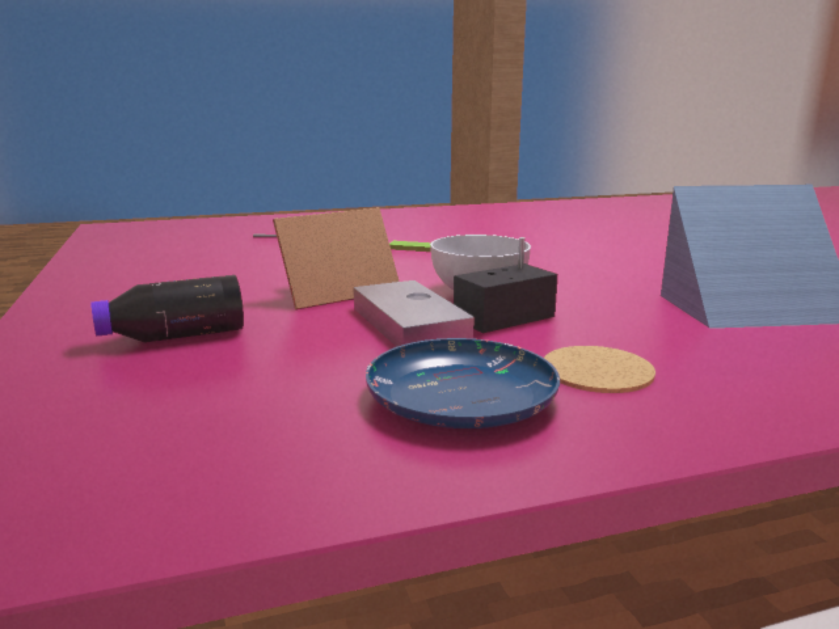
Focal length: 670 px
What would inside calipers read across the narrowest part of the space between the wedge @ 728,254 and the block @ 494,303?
5.3 inches
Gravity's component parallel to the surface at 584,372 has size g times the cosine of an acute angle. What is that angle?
90°
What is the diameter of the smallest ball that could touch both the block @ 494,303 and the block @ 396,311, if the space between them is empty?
0.4 inches
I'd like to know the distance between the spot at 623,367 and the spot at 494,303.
5.3 inches
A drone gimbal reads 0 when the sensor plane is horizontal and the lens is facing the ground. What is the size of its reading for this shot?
71°
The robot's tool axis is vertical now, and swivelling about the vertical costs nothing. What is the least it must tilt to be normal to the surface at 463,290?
90°
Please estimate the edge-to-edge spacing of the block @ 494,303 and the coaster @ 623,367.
2.9 inches
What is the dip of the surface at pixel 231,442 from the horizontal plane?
0°
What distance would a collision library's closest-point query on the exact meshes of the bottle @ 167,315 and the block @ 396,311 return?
4.6 inches
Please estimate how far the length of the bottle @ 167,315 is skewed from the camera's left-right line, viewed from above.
24°
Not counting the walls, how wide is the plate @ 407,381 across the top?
5.4 inches
